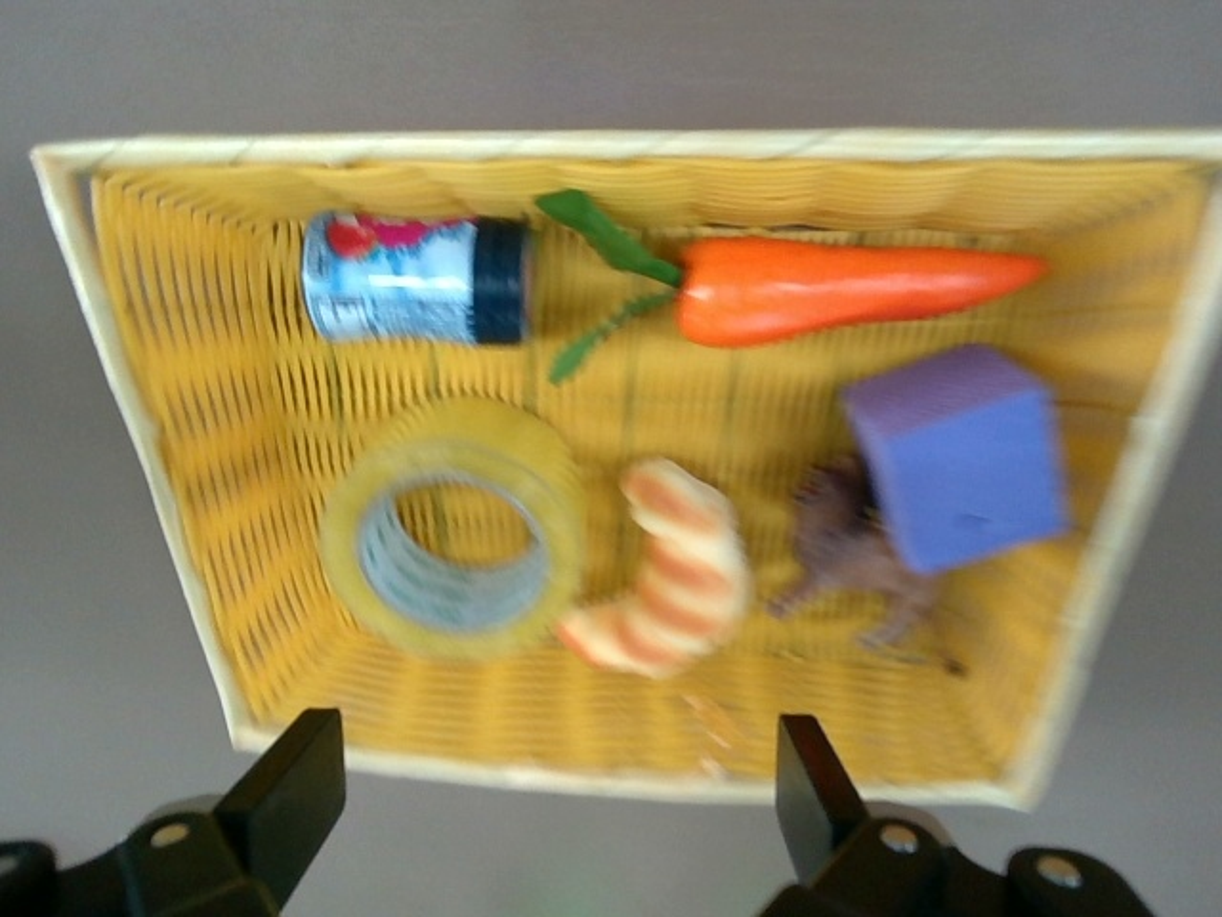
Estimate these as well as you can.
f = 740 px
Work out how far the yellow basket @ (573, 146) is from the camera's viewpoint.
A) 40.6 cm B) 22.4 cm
B
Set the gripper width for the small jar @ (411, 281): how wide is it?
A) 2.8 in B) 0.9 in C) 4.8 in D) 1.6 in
D
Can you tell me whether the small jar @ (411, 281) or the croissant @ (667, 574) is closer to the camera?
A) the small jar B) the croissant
A
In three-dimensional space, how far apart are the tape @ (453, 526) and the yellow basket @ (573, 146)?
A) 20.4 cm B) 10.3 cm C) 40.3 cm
A
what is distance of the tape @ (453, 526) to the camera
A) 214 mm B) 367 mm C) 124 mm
B
